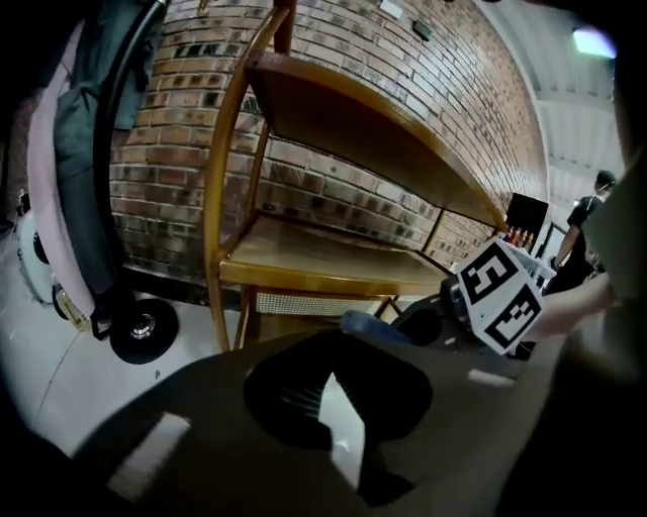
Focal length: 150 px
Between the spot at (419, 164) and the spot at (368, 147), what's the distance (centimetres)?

9.1 cm

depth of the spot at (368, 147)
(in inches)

9.1 in

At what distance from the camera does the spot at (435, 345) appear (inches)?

5.2 in

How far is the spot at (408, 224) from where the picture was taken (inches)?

24.3 in

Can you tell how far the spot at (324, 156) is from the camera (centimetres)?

41.9 cm

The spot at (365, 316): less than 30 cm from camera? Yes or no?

yes

